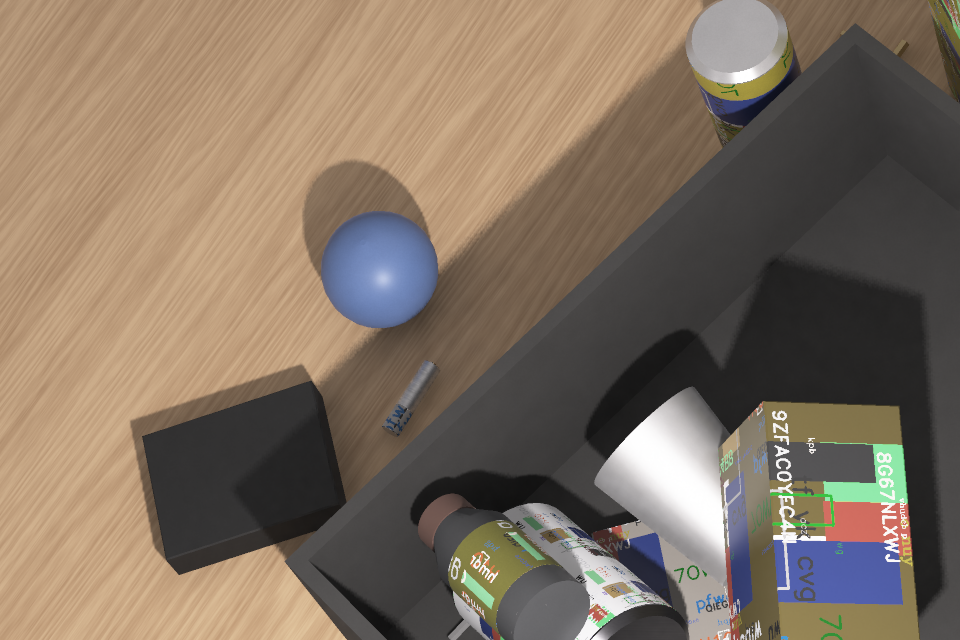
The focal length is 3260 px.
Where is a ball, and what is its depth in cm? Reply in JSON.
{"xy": [379, 269], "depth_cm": 174.3}
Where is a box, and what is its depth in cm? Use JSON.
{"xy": [244, 477], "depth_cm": 174.9}
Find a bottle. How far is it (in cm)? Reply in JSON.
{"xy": [503, 572], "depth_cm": 156.0}
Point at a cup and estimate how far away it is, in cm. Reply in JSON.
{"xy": [675, 479], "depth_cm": 161.1}
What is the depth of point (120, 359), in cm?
182.9
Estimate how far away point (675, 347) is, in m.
1.731
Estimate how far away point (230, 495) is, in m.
1.746
